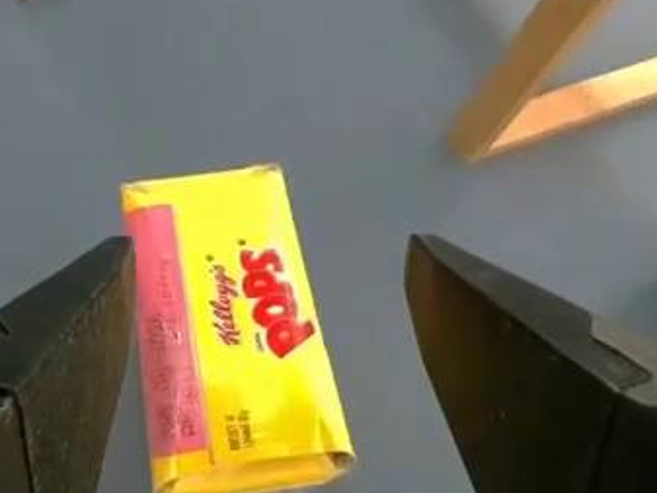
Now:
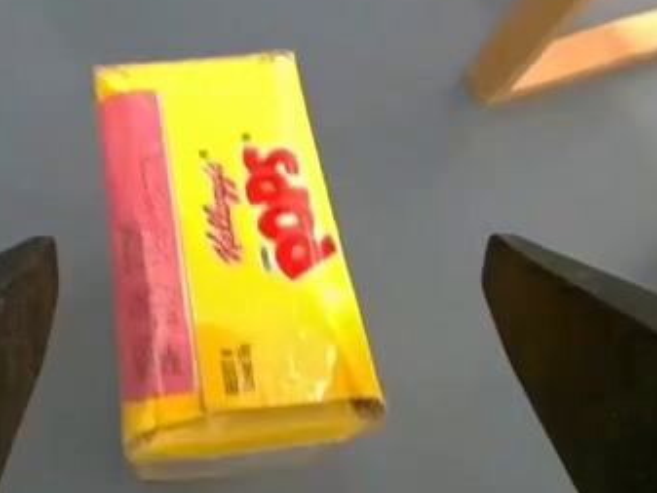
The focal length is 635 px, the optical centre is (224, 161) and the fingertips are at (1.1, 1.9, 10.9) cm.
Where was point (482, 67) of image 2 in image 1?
[462, 127]
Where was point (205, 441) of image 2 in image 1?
[215, 486]
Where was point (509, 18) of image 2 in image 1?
[487, 81]
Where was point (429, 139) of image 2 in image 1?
[415, 195]
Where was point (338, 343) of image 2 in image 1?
[317, 407]
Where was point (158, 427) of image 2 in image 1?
[179, 477]
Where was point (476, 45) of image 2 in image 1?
[457, 106]
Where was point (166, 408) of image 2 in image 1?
[185, 462]
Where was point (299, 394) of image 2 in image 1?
[286, 449]
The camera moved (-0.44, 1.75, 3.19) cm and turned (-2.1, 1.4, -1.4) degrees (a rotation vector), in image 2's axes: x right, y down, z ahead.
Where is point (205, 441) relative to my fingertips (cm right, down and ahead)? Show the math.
Match in image 1: (215, 486)
Lens distortion: small
Without the rotation = (215, 486) rotated by (2.1, -1.4, 1.4) degrees = (192, 457)
Disparity in y = 457 − 441 = 16 px
Pixels from centre = 457 − 161 = 296 px
Depth = (focal length × move down − pixels from centre × move ahead) / disparity = (635 × 1.75 − 296 × 3.19) / 16 = (1111.25 − 944.24) / 16 = 167.01 / 16 = 10.4 cm
Right of the camera = (x − centre x) × depth / focal length = (205 − 224) × 10.4 / 635 = -0.3 cm
Down from the camera = (y − centre y) × depth / focal length = (441 − 161) × 10.4 / 635 = 4.6 cm
Offset = (right, down, depth) − fingertips = (-0.3, 4.6, 10.4) − (1.1, 1.9, 10.9) = (-1.4, 2.7, -0.5) cm
Would closing now pinch that exact spot? no
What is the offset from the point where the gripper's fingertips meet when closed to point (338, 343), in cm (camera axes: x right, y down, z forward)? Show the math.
Match in image 1: (317, 407)
Lens distortion: small
Without the rotation = (317, 407) rotated by (2.1, -1.4, 1.4) degrees = (294, 382)
Disparity in x = 294 − 338 = -44 px
Pixels from centre = 294 − 224 = 70 px
Depth = (focal length × move right − pixels from centre × move ahead) / disparity = (635 × (-0.44) − 70 × 3.19) / (-44) = (-279.4 − 223.3) / (-44) = -502.7 / (-44) = 11.4 cm
Right of the camera = (x − centre x) × depth / focal length = (338 − 224) × 11.4 / 635 = 2.0 cm
Down from the camera = (y − centre y) × depth / focal length = (343 − 161) × 11.4 / 635 = 3.3 cm
Offset = (right, down, depth) − fingertips = (2.0, 3.3, 11.4) − (1.1, 1.9, 10.9) = (0.9, 1.4, 0.5) cm
Would closing now pinch that exact spot? maybe
